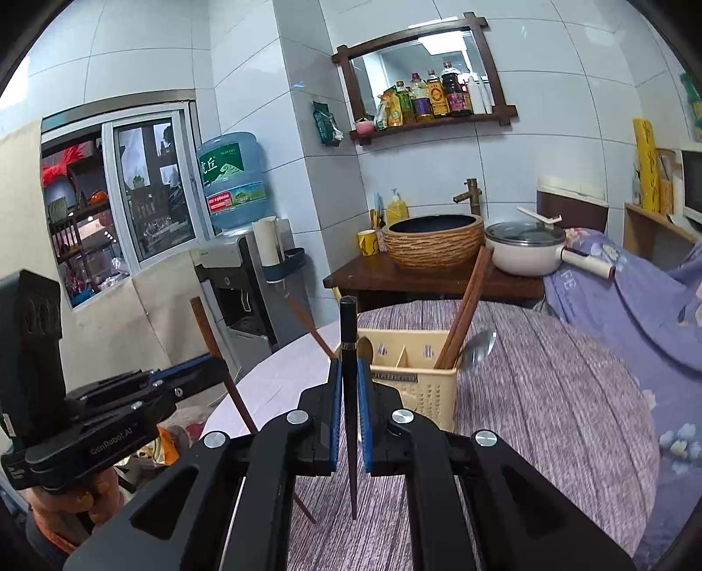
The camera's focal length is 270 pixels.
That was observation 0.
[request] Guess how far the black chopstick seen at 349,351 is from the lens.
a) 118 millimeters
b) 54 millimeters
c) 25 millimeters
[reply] a
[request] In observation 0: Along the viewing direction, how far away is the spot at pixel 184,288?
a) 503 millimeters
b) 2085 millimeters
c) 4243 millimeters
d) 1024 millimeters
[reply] d
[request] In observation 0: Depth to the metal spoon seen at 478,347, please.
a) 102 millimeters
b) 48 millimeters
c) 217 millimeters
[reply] c
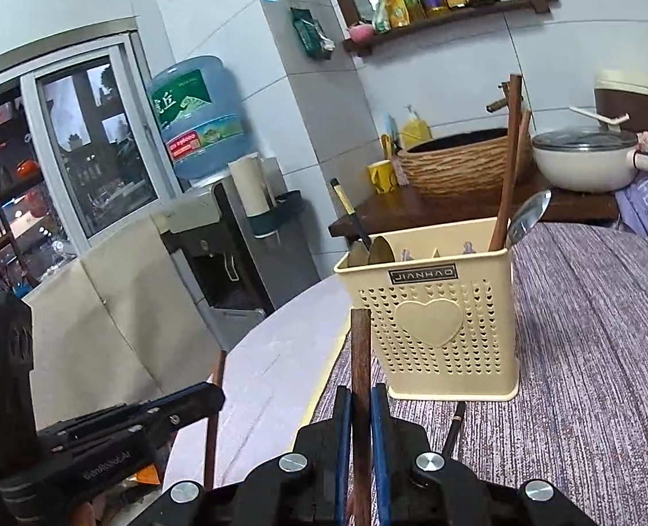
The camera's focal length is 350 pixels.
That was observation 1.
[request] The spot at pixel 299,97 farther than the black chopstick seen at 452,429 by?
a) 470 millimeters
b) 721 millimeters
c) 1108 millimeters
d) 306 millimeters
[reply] b
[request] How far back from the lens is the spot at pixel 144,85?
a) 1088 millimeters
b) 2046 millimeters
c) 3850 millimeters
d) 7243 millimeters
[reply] a
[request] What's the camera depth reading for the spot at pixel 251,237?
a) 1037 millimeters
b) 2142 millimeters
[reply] a
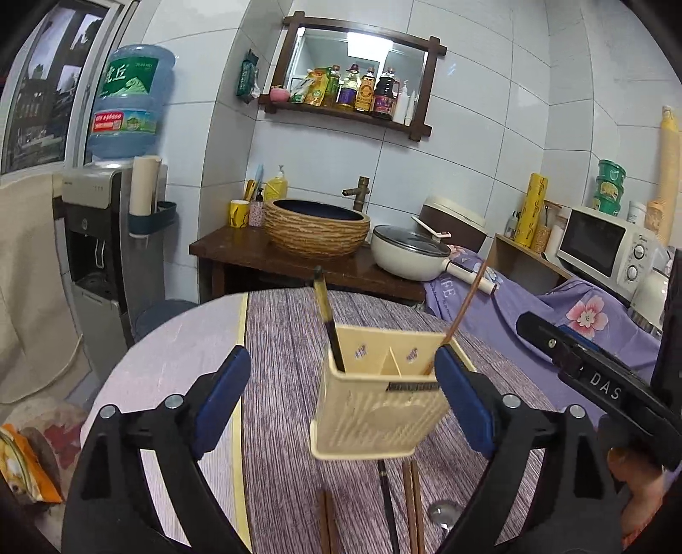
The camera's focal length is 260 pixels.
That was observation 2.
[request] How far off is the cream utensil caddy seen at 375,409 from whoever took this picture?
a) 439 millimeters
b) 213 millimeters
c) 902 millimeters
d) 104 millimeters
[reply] b
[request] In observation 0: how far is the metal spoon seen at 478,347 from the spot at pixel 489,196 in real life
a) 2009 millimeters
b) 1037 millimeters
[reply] b
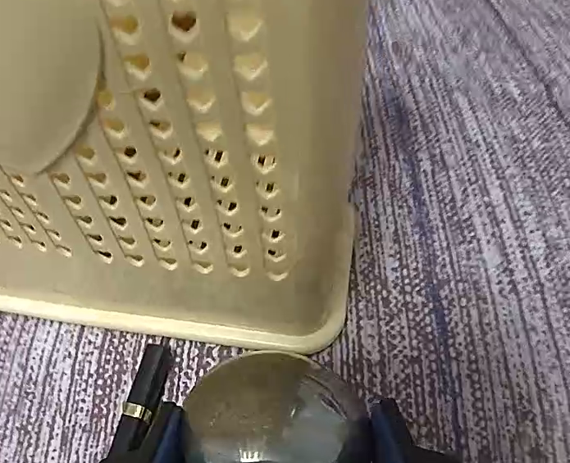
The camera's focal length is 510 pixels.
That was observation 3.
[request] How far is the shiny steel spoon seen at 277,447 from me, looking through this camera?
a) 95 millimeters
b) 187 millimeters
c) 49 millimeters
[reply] a
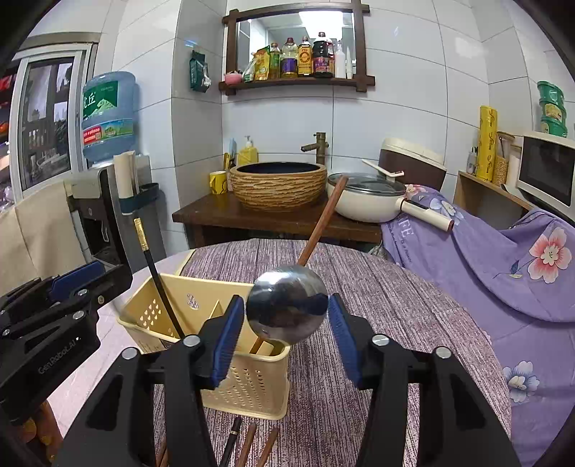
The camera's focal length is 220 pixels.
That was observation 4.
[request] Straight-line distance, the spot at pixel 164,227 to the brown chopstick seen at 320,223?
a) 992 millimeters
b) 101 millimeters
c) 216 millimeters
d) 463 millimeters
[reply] a
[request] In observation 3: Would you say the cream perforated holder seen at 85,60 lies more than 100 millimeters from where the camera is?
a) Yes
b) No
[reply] b
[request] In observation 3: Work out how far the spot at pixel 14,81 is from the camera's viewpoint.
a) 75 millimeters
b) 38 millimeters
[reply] a
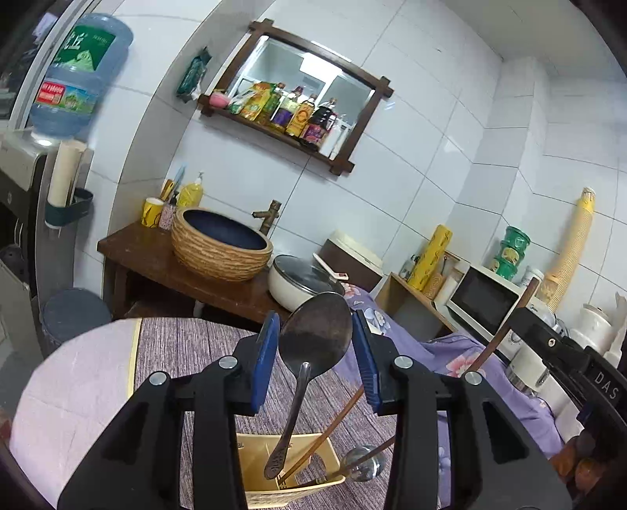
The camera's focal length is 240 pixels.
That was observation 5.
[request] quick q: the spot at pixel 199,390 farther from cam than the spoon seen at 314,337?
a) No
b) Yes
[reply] a
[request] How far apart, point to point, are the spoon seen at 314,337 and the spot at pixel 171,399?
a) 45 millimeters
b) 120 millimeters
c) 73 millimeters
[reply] c
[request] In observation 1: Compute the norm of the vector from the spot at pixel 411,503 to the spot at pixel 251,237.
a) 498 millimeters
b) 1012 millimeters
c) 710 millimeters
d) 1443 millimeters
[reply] b
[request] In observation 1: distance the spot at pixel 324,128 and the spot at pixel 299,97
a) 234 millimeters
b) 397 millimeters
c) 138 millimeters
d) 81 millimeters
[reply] c
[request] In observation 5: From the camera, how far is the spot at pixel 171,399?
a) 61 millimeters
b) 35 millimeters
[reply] a
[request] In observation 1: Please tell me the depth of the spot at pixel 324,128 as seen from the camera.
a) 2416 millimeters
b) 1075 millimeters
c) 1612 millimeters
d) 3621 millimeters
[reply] b
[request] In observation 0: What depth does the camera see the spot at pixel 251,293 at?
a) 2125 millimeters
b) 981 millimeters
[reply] b
